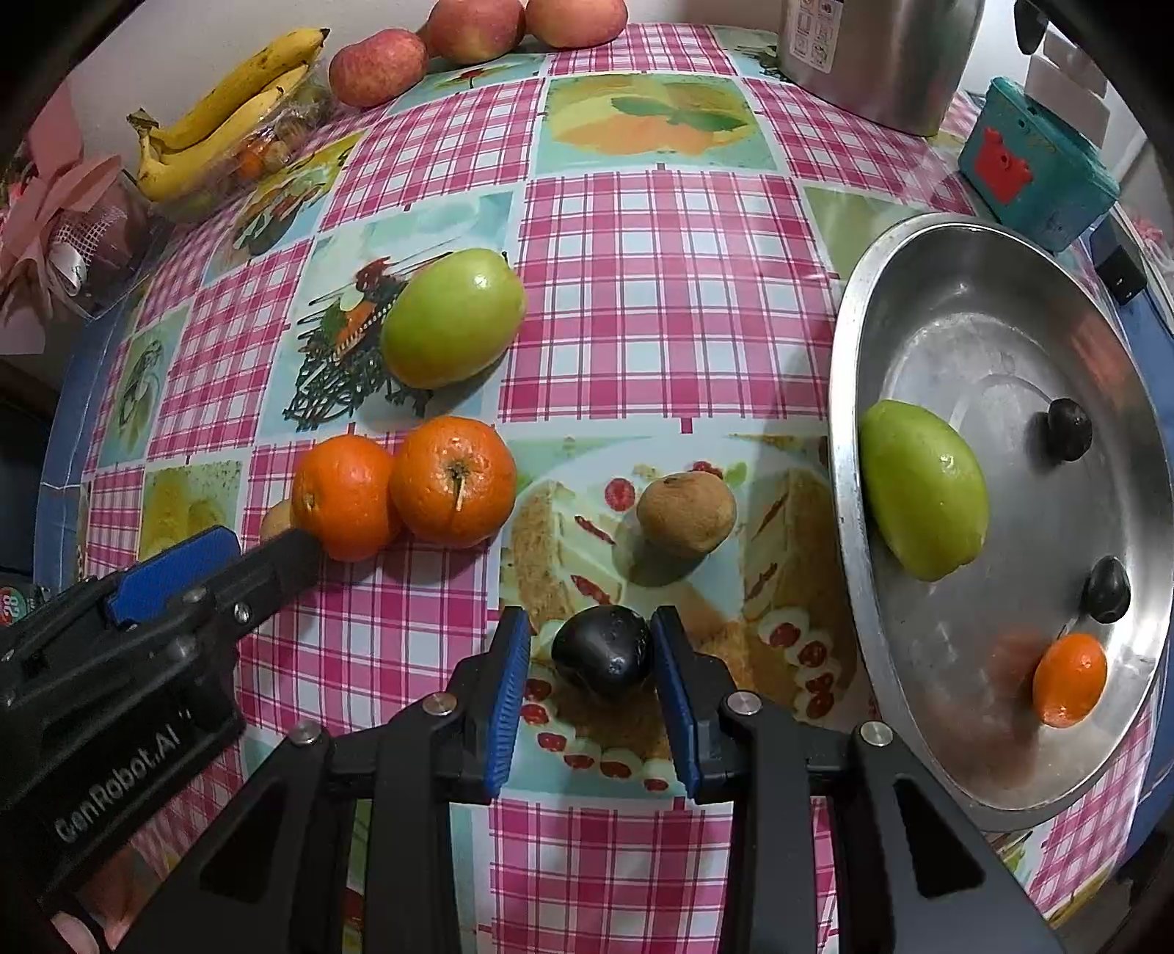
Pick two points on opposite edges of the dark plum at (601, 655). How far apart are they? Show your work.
Real size ≈ 2.5 cm
Edge pixels: (586, 690), (623, 606)
Size in pixels = √((623 − 586)² + (690 − 606)²) = 92 px
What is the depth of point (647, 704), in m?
0.125
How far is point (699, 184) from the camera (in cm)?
15.6
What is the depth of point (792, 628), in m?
0.123
